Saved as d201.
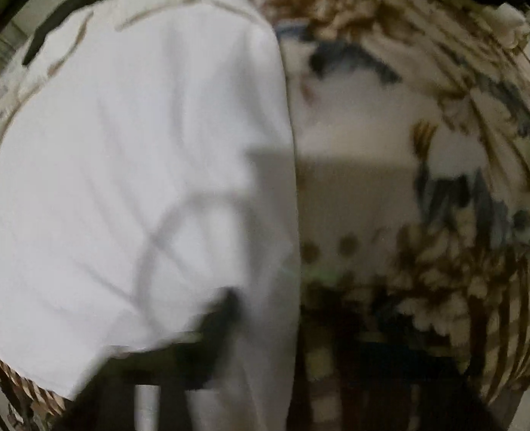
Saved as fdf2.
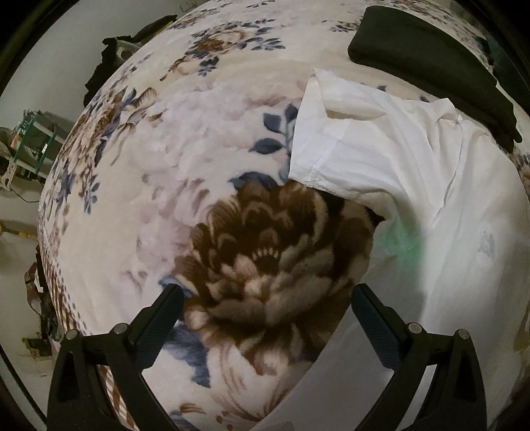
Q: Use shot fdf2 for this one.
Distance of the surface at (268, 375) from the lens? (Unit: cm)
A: Approx. 11.9 cm
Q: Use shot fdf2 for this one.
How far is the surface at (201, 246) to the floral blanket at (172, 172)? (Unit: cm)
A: Approx. 8.0 cm
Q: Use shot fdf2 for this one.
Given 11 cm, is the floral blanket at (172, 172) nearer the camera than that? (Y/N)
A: N
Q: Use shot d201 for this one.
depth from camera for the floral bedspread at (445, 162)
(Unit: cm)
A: Approx. 7.3 cm
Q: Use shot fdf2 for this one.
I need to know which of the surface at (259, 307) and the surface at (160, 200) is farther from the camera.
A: The surface at (160, 200)
